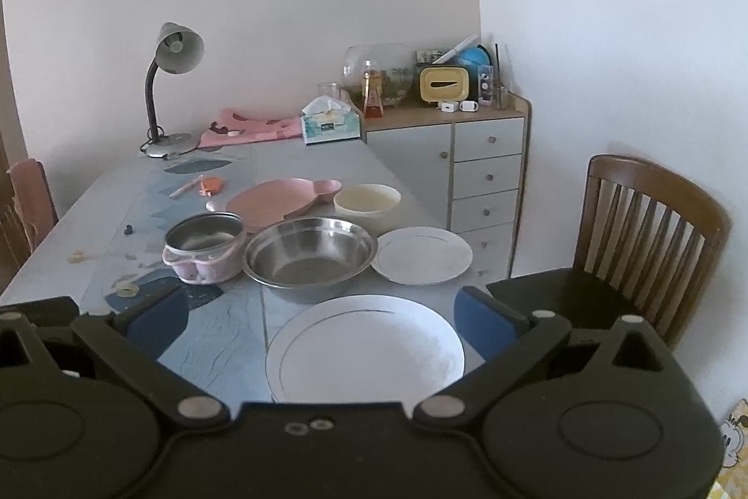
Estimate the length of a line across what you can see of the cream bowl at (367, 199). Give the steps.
Real span ~ 11.1 cm
Edge pixels: (334, 205), (397, 213)
Apparent span = sqrt((397 - 334)**2 + (213 - 205)**2) = 64 px
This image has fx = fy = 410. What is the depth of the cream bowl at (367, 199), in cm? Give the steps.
Depth = focal length * real span / apparent span = 410 * 11.1 / 64 = 71.1 cm
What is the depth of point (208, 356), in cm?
46.0
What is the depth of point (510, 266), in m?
1.55
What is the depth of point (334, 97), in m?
1.27
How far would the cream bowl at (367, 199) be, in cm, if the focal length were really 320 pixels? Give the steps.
Depth = focal length * real span / apparent span = 320 * 11.1 / 64 = 55.5 cm
